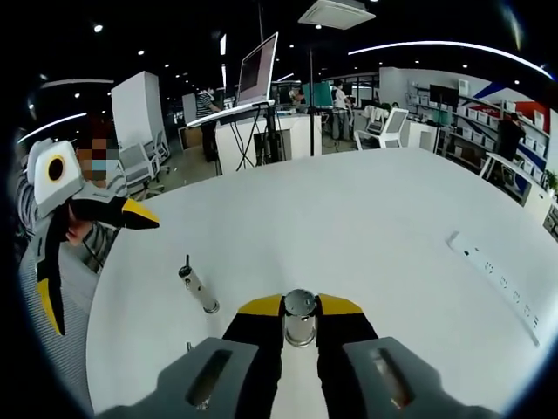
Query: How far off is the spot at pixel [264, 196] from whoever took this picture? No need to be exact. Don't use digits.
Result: Fourteen inches.
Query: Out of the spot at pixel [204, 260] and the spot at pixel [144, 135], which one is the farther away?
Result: The spot at pixel [144, 135].
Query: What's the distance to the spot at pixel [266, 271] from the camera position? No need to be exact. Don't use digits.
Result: Eight inches.
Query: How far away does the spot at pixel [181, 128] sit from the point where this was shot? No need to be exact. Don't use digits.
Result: One hundred fifty-nine inches.
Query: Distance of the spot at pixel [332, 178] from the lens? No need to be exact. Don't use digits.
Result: Sixteen inches.
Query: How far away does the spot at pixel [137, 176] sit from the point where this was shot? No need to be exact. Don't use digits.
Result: Seventy-three inches.
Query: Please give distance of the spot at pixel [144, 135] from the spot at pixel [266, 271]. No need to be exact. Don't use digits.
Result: One hundred sixty-five inches.
